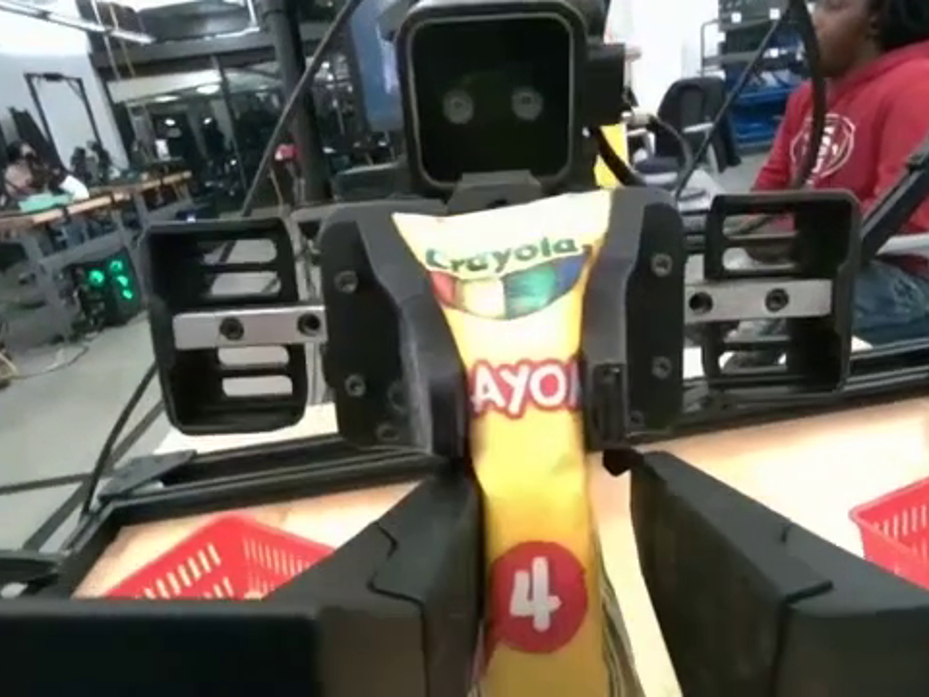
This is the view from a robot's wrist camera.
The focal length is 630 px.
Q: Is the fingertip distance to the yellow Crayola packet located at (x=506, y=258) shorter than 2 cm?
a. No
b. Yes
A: a. No
